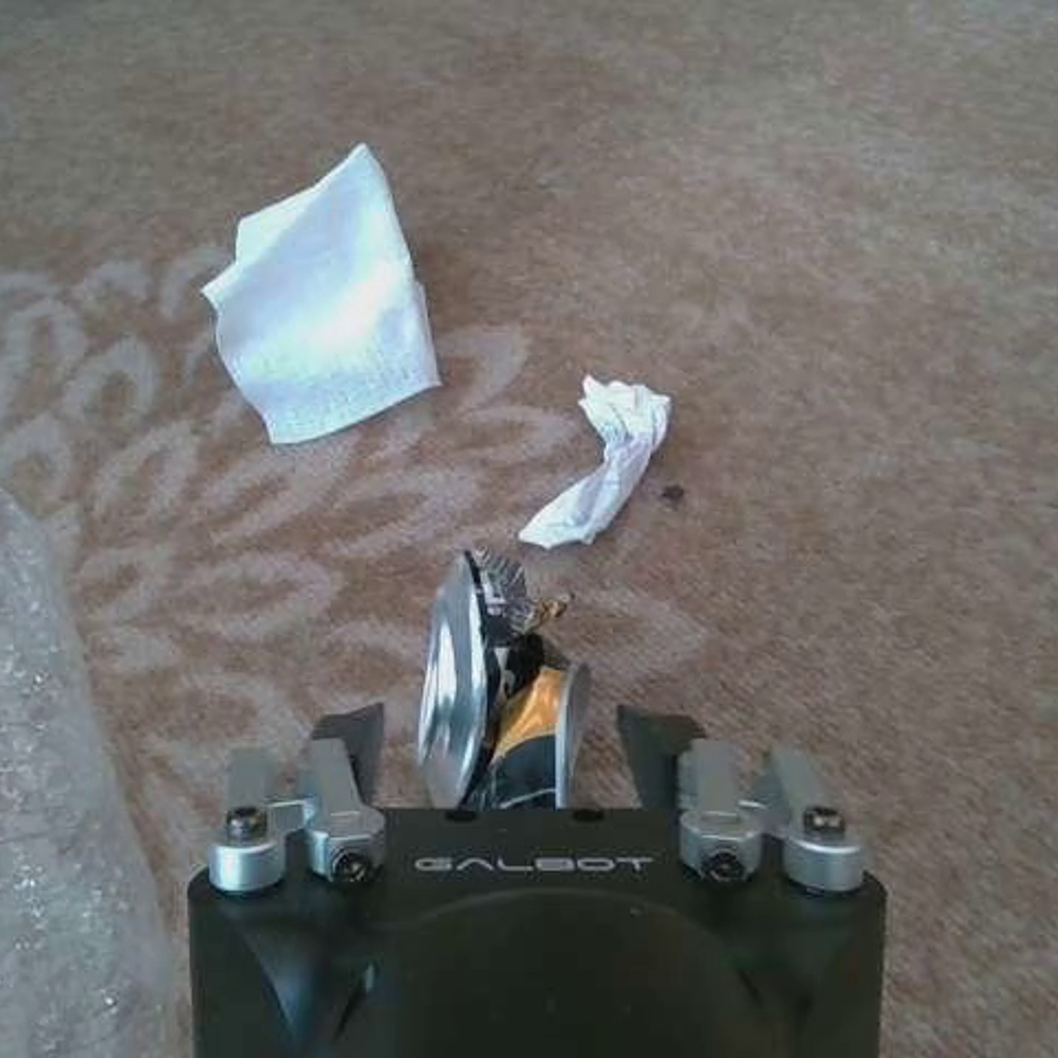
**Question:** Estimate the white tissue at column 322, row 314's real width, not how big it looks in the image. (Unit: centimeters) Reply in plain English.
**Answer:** 8.1 centimeters or so.

